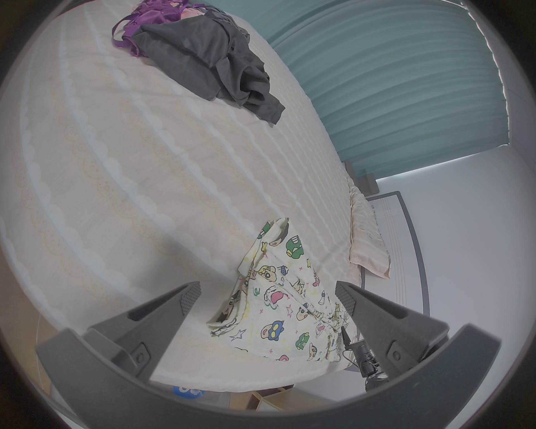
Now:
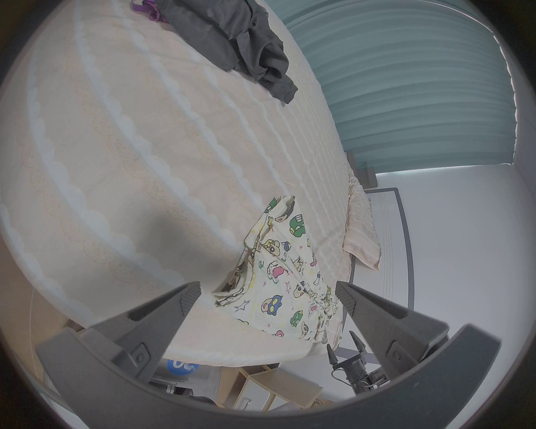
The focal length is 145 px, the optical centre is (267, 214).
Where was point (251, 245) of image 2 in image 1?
[245, 273]
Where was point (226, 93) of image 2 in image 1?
[210, 123]
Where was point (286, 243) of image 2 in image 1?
[283, 267]
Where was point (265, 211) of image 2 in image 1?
[258, 237]
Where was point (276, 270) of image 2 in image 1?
[275, 296]
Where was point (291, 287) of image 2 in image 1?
[292, 311]
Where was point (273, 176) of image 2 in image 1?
[265, 199]
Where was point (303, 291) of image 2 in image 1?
[307, 312]
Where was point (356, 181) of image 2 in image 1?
[356, 190]
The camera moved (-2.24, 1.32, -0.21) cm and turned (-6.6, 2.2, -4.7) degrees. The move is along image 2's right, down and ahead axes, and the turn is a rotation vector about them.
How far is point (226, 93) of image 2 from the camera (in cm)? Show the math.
In image 1: (210, 123)
Lens distortion: too large to triangulate
Depth: about 18.6 cm
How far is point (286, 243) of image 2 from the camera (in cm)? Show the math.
In image 1: (283, 267)
Lens distortion: small
With the camera's turn undone = (283, 267) rotated by (6.6, -2.2, 4.7) degrees = (273, 249)
Disparity in x = 273 - 286 = -13 px
Pixels from centre = 273 - 267 = 6 px
Depth = (focal length * move right - pixels from centre * move ahead) / disparity = (145 * (-2.24) - 6 * (-0.21)) / (-13) = (-324.8 - (-1.26)) / (-13) = -323.54 / (-13) = 24.9 cm
